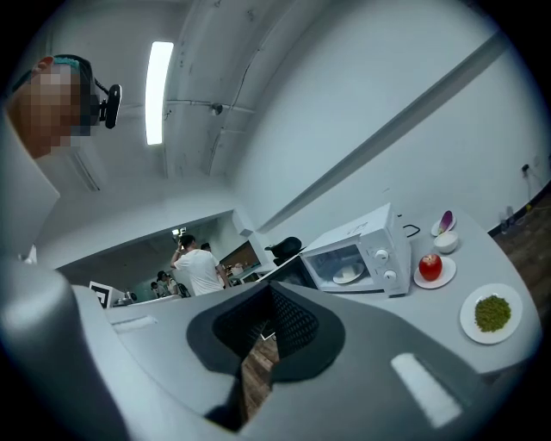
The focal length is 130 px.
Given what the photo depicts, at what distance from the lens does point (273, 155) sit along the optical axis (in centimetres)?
179.3

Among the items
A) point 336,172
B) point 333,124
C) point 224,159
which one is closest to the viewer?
point 333,124

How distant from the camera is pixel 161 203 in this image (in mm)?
2001

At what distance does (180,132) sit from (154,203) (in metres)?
1.375

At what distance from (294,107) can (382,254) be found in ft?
5.849

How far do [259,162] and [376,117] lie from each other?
1.693 meters

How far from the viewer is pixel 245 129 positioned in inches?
79.56

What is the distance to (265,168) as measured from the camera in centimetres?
199.0

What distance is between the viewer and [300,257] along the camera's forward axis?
62.9 cm

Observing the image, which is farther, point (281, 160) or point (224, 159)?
point (224, 159)

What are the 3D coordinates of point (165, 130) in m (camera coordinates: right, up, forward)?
(-1.660, 1.347, 1.399)

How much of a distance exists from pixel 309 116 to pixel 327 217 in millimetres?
1249

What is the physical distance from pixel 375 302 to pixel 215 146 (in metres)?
2.808

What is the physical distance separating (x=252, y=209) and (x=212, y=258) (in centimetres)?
129.0

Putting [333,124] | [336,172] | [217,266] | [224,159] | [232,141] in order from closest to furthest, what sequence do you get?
[333,124], [336,172], [217,266], [232,141], [224,159]

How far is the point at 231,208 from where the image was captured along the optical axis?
279.3 cm

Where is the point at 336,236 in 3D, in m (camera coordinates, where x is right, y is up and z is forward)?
(0.270, -0.077, 0.536)

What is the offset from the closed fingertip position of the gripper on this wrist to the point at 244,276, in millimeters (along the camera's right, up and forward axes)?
(-621, -1176, 2469)

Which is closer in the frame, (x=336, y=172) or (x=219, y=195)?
(x=336, y=172)

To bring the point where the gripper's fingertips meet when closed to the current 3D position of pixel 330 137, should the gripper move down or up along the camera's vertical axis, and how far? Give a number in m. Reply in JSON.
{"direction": "up", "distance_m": 0.906}

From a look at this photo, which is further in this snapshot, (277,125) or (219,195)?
(219,195)

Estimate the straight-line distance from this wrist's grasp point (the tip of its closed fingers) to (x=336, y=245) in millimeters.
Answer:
439

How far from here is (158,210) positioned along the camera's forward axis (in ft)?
6.366

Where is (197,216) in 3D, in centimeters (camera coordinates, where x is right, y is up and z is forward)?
(-151.4, 4.3, 233.6)

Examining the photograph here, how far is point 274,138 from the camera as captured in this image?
5.500 feet

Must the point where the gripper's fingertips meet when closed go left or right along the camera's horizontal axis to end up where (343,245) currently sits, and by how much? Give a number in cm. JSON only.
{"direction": "right", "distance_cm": 26.2}

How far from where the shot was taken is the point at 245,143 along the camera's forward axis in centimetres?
213.2
